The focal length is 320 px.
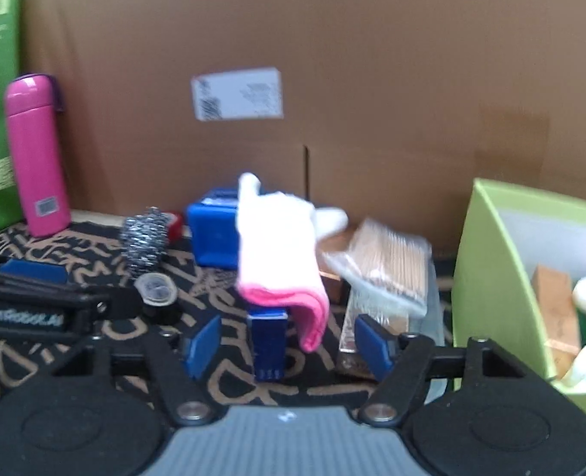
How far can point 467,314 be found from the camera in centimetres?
18.0

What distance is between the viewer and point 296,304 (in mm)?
149

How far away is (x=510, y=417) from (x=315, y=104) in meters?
0.245

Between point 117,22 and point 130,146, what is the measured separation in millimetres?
142

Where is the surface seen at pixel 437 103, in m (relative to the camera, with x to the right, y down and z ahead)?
(0.114, -0.105, 0.216)

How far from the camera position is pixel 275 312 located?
147 mm

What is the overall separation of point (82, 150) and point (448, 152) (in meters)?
0.405

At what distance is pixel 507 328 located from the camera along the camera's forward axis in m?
0.114

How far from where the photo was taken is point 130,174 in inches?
12.87

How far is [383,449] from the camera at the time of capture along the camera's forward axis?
46mm

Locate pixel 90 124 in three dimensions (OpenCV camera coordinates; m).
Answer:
(-0.238, -0.135, 0.304)

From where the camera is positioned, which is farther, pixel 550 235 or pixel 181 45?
pixel 181 45

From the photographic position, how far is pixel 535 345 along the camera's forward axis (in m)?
0.085

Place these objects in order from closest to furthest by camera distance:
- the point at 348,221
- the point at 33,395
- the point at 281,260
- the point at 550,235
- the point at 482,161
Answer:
the point at 33,395 → the point at 281,260 → the point at 550,235 → the point at 482,161 → the point at 348,221

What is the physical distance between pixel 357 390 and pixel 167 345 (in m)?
0.126

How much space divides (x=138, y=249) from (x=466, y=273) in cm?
25.3

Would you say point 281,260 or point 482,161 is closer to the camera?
point 281,260

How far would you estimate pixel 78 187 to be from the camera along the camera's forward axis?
361 millimetres

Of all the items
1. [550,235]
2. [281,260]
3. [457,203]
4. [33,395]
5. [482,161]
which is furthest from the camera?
[457,203]

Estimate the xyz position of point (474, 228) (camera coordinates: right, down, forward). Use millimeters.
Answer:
(123, -7, 190)

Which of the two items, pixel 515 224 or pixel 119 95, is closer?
pixel 515 224

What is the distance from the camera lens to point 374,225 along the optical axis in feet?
0.888

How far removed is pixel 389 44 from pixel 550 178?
18.5 centimetres
